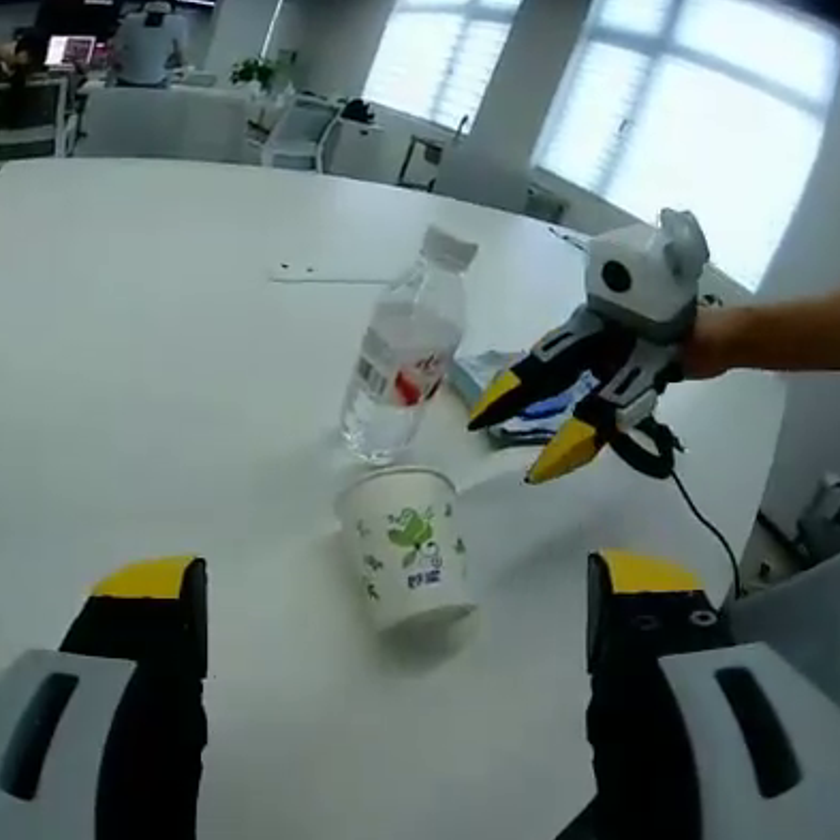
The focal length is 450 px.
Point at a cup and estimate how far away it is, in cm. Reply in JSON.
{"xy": [400, 526], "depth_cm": 21.9}
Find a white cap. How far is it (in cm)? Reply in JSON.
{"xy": [449, 251], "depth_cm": 25.4}
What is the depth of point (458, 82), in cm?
323.1
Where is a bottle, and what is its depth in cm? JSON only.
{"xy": [415, 325], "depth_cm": 27.0}
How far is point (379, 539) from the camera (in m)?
0.22
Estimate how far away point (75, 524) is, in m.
0.20
